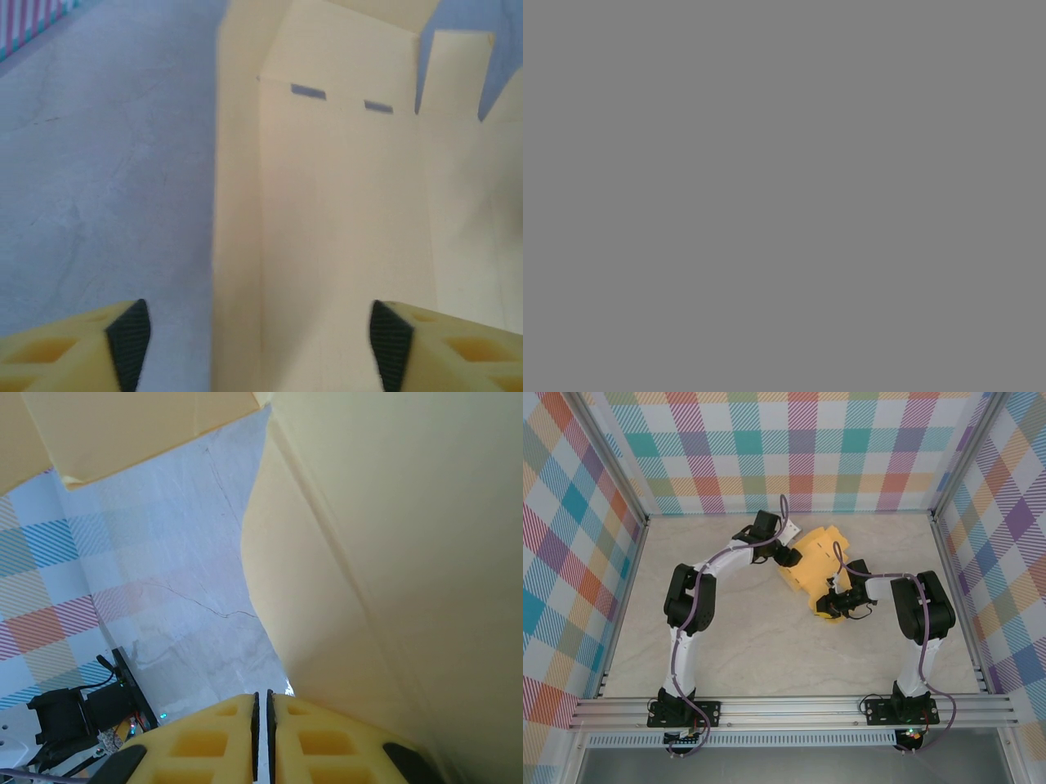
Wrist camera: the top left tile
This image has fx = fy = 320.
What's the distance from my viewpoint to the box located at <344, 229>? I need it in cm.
Around 18.0 cm.

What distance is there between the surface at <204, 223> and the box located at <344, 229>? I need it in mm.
I get 82 mm.

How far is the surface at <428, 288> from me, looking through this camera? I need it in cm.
Its depth is about 17.7 cm.

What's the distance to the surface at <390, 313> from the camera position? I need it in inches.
The camera is 3.2 in from the surface at <390, 313>.

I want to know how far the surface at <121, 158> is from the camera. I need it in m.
The camera is 0.208 m from the surface at <121, 158>.

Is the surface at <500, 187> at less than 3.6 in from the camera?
no

